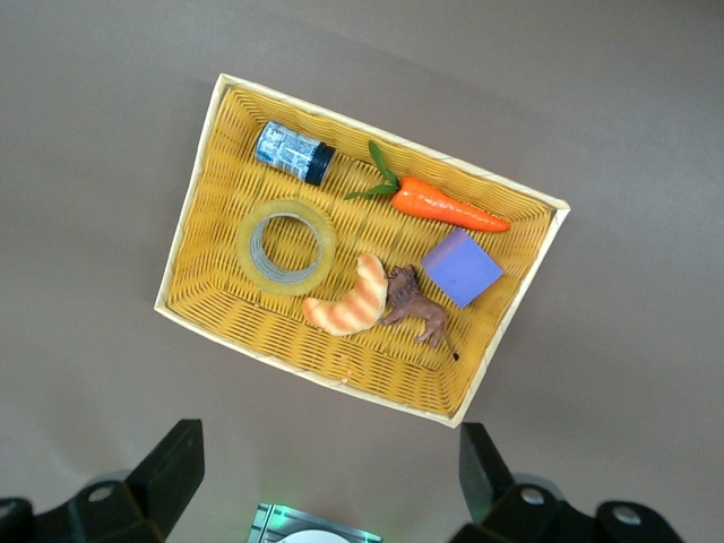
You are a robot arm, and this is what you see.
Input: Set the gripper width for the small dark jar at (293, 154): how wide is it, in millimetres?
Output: 45 mm
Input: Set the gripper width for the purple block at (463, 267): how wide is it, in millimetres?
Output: 74 mm
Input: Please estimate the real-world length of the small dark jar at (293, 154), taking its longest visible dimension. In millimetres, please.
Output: 79 mm
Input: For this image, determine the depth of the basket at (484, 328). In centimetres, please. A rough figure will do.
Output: 51 cm
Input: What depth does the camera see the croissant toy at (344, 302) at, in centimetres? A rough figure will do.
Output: 53 cm
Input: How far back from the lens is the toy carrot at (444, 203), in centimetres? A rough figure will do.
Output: 49 cm
